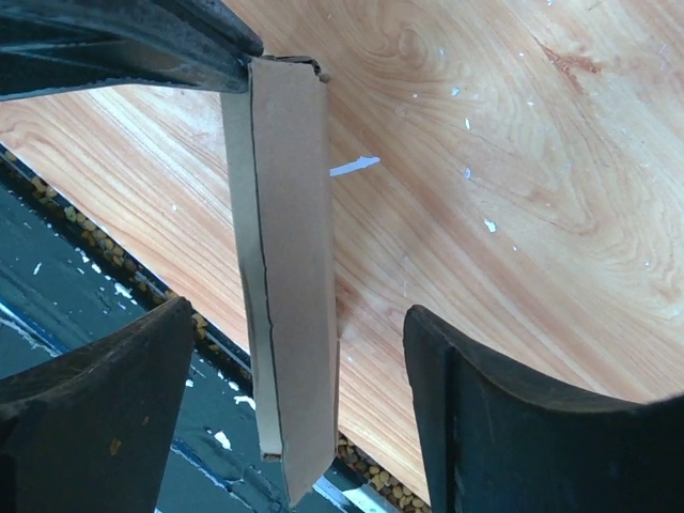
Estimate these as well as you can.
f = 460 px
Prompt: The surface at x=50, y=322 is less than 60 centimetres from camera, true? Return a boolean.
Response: true

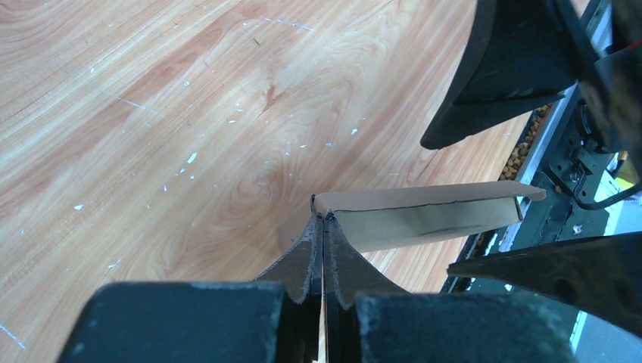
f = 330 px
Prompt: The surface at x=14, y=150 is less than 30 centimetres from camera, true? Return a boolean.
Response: true

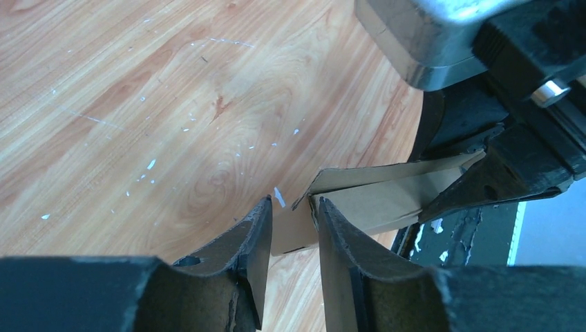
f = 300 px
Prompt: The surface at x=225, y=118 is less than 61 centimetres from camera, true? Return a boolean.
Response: true

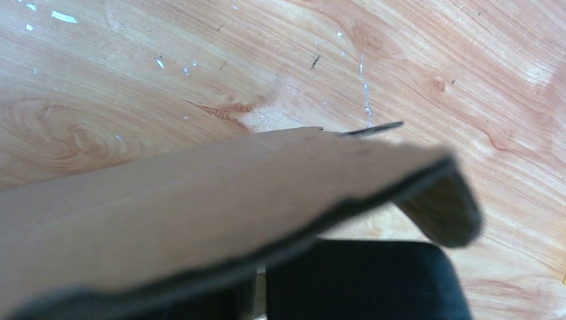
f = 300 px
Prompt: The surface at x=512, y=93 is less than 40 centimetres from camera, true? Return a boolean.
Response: true

